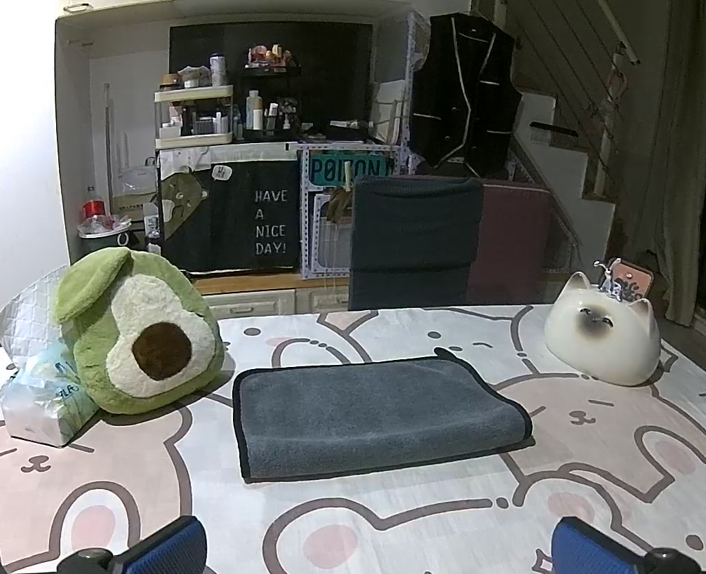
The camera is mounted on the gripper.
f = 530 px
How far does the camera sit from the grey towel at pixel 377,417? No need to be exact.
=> About 54 cm
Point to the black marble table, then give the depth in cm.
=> I can't answer that: there isn't a black marble table in the photo.
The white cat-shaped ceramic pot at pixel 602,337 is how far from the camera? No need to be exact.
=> About 64 cm
